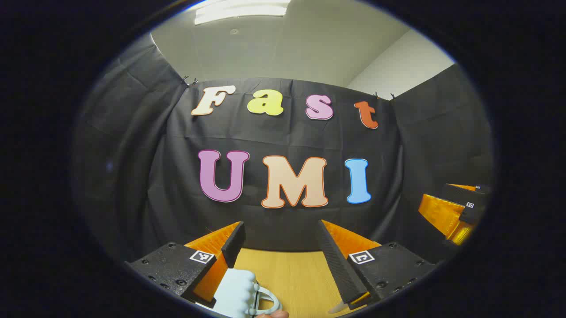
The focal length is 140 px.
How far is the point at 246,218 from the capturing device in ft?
2.146

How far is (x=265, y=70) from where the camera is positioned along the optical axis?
89.79 inches

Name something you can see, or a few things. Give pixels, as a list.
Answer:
- wooden table (291, 274)

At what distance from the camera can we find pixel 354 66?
5.658 ft

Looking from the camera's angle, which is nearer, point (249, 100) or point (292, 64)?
point (249, 100)

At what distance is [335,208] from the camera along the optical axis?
2.218 feet

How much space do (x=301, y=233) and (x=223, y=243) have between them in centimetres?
67.5

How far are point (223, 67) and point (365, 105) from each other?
2.573 metres

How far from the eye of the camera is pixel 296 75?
238.7cm

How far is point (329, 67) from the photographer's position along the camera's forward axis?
1969 mm

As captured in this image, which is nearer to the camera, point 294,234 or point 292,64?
point 294,234

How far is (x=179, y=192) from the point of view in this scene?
65.3 centimetres

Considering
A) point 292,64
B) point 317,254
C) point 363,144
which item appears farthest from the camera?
point 292,64

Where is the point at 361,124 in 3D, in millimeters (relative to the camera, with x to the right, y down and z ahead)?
(538, -292, 834)

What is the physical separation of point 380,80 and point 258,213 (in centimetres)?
270.5

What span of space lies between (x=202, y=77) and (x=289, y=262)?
333.3 cm

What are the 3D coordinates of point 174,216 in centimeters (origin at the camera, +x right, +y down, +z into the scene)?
(-68.1, 38.8, 62.9)

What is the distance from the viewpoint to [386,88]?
150.1 cm
